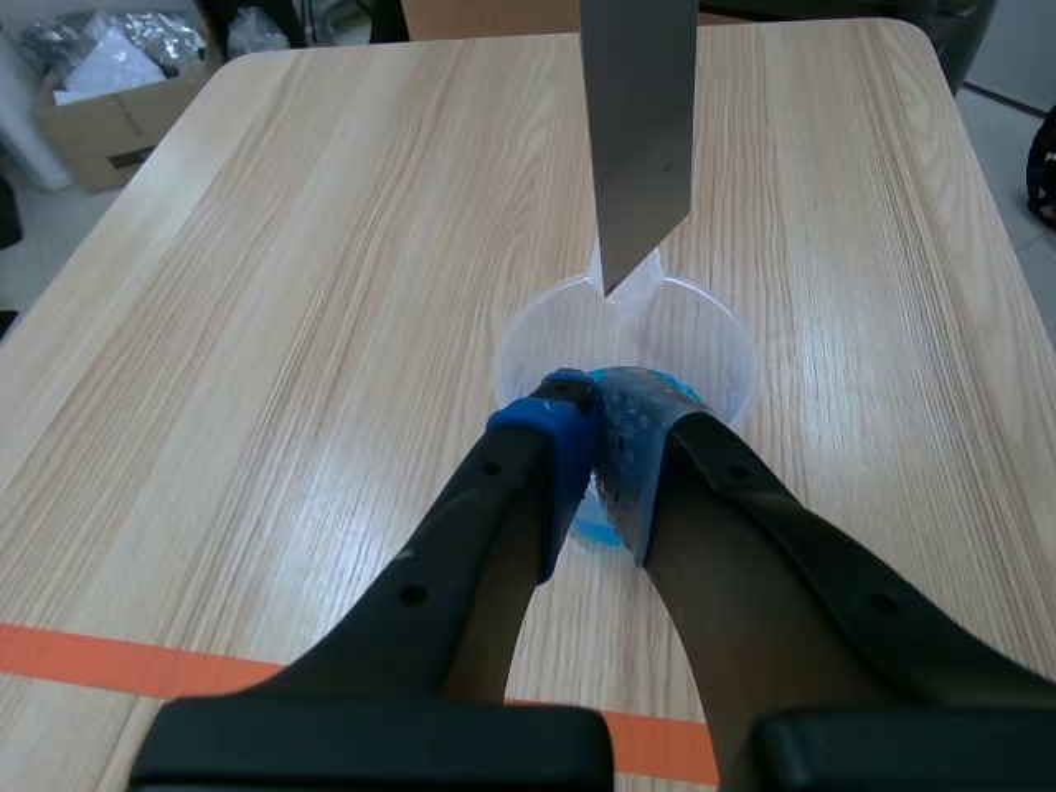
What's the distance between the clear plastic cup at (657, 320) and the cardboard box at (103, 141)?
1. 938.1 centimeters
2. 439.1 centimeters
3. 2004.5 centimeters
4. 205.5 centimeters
4
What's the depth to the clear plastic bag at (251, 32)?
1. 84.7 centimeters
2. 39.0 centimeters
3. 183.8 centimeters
3
